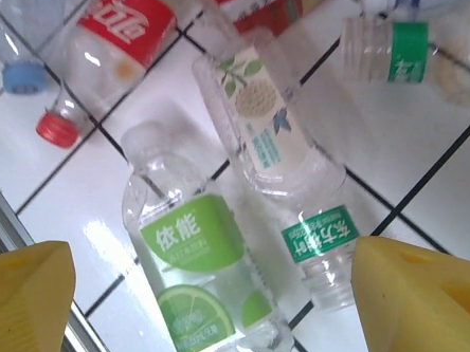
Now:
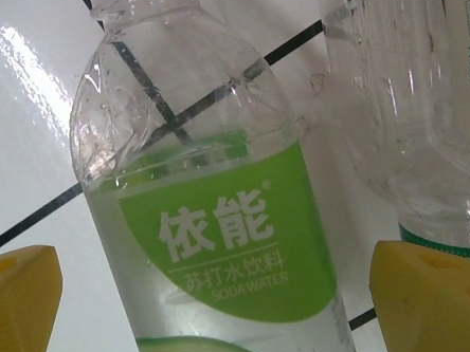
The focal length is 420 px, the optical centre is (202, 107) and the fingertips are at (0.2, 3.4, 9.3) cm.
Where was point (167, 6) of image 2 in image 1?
[155, 154]
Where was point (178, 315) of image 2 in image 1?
[169, 276]
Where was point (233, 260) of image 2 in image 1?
[186, 245]
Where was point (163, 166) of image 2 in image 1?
[155, 213]
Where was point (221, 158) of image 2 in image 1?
[176, 203]
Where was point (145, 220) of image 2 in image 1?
[150, 236]
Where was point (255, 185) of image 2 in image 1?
[189, 211]
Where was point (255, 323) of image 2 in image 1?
[200, 273]
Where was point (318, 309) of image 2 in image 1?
[228, 263]
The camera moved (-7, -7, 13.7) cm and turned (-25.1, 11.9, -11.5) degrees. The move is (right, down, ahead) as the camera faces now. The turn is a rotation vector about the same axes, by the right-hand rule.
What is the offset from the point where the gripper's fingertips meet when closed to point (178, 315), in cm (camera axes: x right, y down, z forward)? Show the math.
Same point in image 1: (169, 276)
Lens distortion: small
Corrected for the turn = (169, 276) rotated by (25.1, -11.9, 11.5) degrees = (69, 69)
Disparity in y = 69 - 315 = -246 px
Pixels from centre = 69 - 107 = -38 px
Depth = (focal length * move down - pixels from centre * move ahead) / disparity = (420 * (-7) - (-38) * 13.7) / (-246) = (-2940 - (-520.6)) / (-246) = -2419.4 / (-246) = 9.8 cm
Right of the camera = (x - centre x) * depth / focal length = (178 - 202) * 9.8 / 420 = -0.6 cm
Down from the camera = (y - centre y) * depth / focal length = (315 - 107) * 9.8 / 420 = 4.9 cm
From the fingertips = (right, down, depth) - fingertips = (-0.6, 4.9, 9.8) - (0.2, 3.4, 9.3) = (-0.8, 1.5, 0.5) cm
Is that point where the fingertips would close? maybe
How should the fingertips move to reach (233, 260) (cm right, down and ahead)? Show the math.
Same point in image 1: (186, 245)
Lens distortion: small
Corrected for the turn = (186, 245) rotated by (25.1, -11.9, 11.5) degrees = (90, 43)
Disparity in y = 43 - 260 = -217 px
Pixels from centre = 43 - 107 = -64 px
Depth = (focal length * move down - pixels from centre * move ahead) / disparity = (420 * (-7) - (-64) * 13.7) / (-217) = (-2940 - (-876.8)) / (-217) = -2063.2 / (-217) = 9.5 cm
Right of the camera = (x - centre x) * depth / focal length = (233 - 202) * 9.5 / 420 = 0.7 cm
Down from the camera = (y - centre y) * depth / focal length = (260 - 107) * 9.5 / 420 = 3.5 cm
From the fingertips = (right, down, depth) - fingertips = (0.7, 3.5, 9.5) - (0.2, 3.4, 9.3) = (0.5, 0.1, 0.2) cm
Is that point where the fingertips would close? yes
